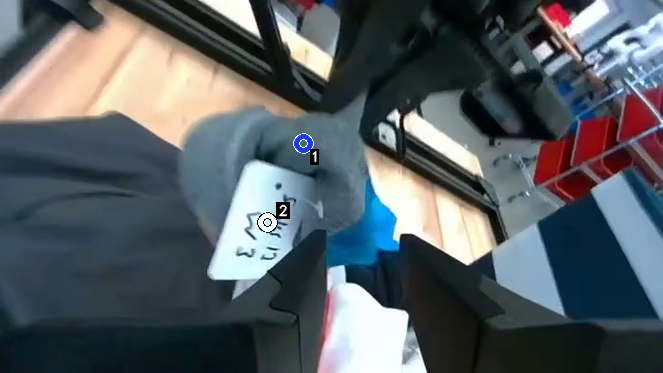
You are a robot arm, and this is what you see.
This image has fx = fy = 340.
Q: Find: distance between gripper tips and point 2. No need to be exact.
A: 5 cm
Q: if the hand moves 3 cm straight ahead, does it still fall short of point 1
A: yes
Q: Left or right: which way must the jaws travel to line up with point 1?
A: left
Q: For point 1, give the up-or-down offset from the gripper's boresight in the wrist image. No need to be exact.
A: up by 2 cm
